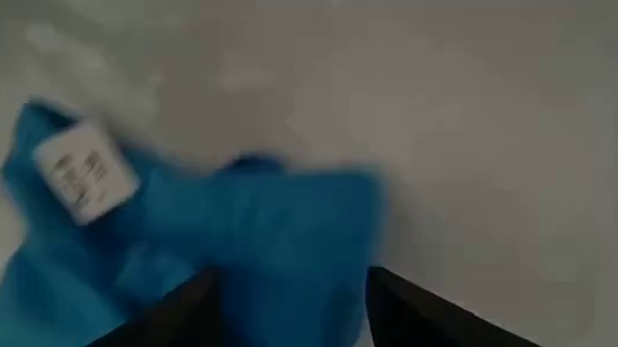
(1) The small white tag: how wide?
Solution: ~1.7 in
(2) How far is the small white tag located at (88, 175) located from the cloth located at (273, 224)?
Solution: ~4.2 in
